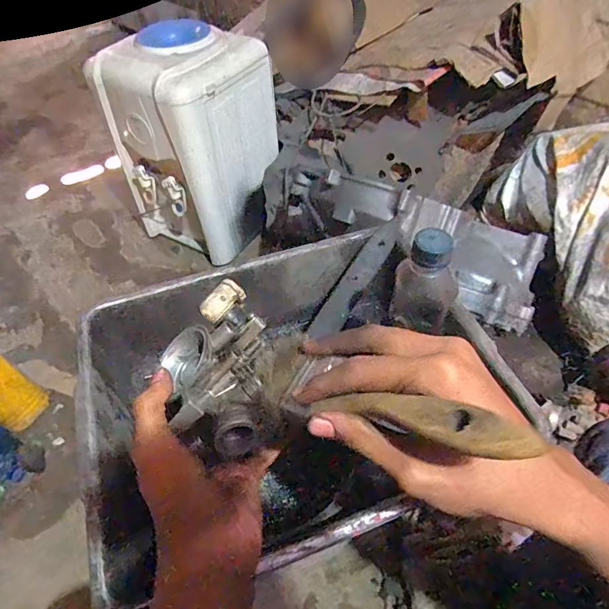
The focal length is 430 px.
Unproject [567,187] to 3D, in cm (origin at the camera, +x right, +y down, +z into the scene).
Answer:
(54.9, -24.5, 90.7)

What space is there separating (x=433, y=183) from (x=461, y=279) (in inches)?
22.89

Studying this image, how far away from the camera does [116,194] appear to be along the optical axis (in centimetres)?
134.3

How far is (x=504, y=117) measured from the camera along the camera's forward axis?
3.417ft

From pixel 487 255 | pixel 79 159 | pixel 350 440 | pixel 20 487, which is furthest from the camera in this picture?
pixel 79 159

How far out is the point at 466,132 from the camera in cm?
107.7

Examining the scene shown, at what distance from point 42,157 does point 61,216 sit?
344 mm

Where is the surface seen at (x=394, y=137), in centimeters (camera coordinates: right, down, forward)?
(22.1, -41.2, 107.0)

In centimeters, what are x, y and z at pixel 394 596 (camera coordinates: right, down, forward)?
(14.0, 45.6, 67.8)

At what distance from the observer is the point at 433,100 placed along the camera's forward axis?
1.016m

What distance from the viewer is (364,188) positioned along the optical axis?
0.681 metres

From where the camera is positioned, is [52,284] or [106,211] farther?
[106,211]

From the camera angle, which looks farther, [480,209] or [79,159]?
[79,159]

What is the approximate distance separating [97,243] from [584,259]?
1197 millimetres

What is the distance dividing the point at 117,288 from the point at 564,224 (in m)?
1.050

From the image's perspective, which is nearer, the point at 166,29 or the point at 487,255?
the point at 487,255

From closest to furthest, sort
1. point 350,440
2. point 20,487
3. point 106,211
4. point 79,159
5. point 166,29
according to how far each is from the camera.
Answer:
point 350,440
point 20,487
point 166,29
point 106,211
point 79,159

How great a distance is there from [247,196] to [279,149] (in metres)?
0.142

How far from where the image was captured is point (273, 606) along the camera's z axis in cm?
67.8

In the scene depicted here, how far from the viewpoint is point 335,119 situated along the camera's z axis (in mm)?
1064

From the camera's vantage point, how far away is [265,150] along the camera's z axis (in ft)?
3.561

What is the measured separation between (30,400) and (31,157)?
40.30 inches

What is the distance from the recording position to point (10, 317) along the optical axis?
106.3 centimetres
